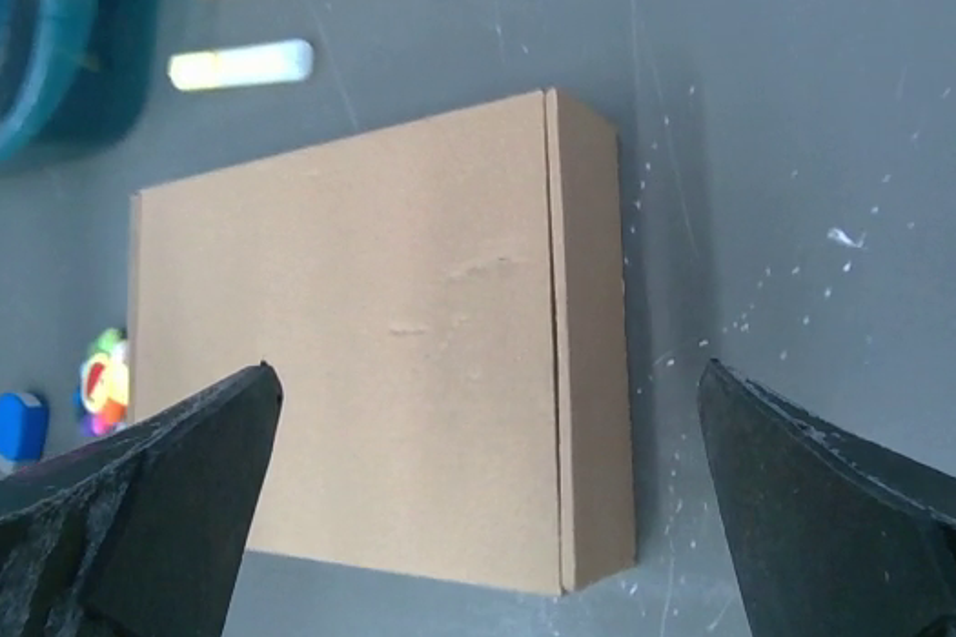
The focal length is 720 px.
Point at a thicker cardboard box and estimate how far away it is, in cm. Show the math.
Position in the image: (423, 272)
Opposite edges: (368, 133), (388, 571)
Size in pixels = √((388 − 368)² + (571 − 133)²) = 438 px
Physical size ≈ 18.0 cm
Distance = focal length × physical size ÷ size in pixels = 720 × 18.0 ÷ 438 = 29.6 cm
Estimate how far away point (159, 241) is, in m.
0.38
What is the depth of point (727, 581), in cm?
27.5
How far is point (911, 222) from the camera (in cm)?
25.4
